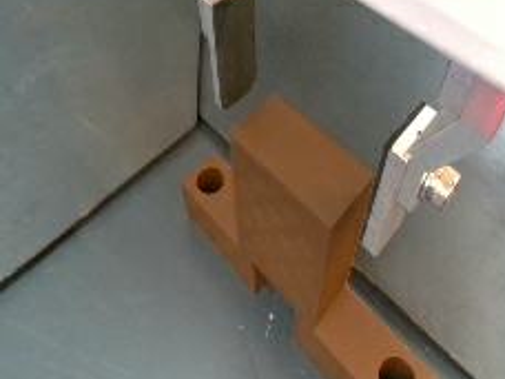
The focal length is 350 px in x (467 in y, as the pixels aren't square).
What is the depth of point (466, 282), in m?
0.207
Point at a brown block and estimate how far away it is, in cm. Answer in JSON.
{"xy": [302, 198], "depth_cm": 14.2}
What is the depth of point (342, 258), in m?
0.168
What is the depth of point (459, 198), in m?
0.210
